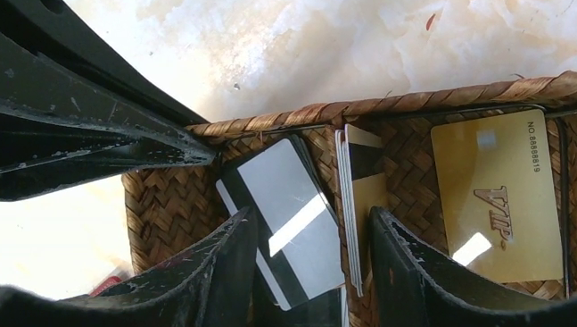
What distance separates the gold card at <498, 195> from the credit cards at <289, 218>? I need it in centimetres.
11.1 centimeters
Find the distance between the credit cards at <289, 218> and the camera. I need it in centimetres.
22.0 centimeters
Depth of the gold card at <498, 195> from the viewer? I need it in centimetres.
18.5 centimeters
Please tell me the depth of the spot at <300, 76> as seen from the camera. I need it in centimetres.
22.0 centimeters
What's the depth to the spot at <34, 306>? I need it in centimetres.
3.9 centimeters
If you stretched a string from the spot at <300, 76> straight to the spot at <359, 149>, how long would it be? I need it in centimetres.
9.0 centimeters
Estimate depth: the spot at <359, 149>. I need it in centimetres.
14.4 centimeters
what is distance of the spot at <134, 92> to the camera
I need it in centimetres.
13.6 centimeters
